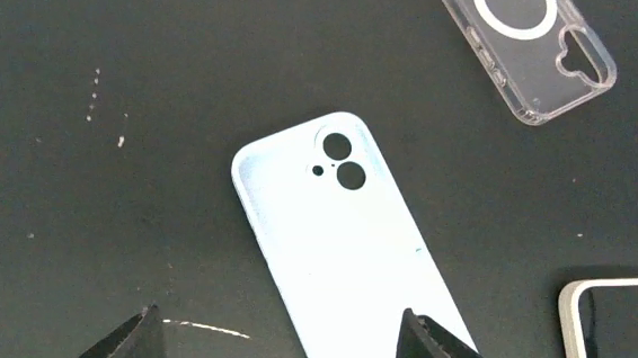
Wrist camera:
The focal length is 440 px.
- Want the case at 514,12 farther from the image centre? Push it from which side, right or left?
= left
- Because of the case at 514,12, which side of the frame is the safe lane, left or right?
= left
